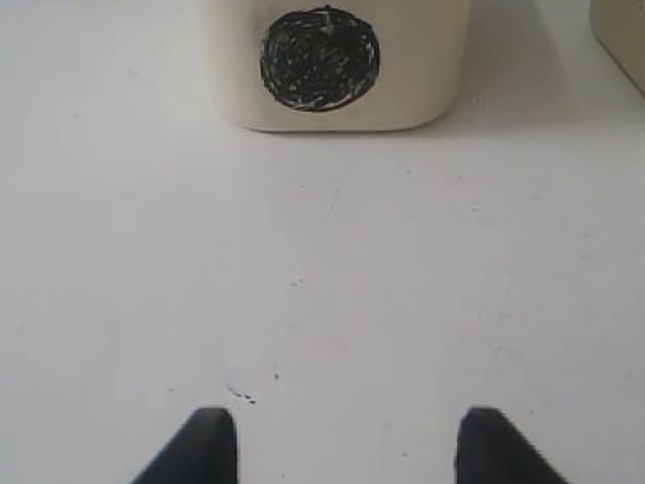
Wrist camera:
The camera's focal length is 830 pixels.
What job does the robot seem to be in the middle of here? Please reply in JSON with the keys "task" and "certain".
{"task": "possibly sorting items into marked containers", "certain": false}
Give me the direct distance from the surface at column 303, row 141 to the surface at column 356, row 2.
approx. 0.094 m
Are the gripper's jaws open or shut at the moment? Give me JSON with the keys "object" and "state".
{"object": "gripper jaws", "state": "open"}
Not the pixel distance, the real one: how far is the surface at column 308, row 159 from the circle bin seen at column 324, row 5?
approx. 0.088 m
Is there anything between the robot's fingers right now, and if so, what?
Nothing
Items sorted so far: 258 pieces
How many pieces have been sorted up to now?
258 pieces
